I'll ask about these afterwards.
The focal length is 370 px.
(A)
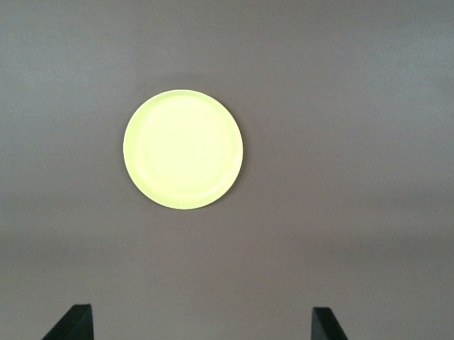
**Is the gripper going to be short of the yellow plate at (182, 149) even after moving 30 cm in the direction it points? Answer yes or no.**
Yes.

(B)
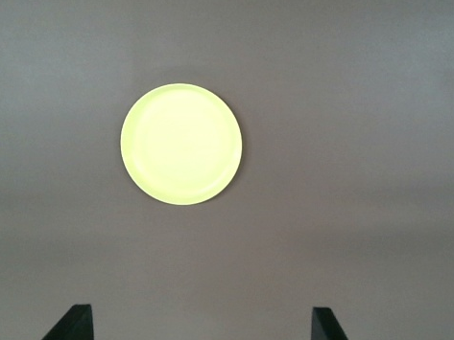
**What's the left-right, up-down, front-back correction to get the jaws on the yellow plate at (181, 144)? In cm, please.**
6.1 cm to the left, 6.8 cm up, 42.6 cm forward.

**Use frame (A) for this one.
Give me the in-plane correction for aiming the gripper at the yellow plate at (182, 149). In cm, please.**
6.1 cm to the left, 6.0 cm up.

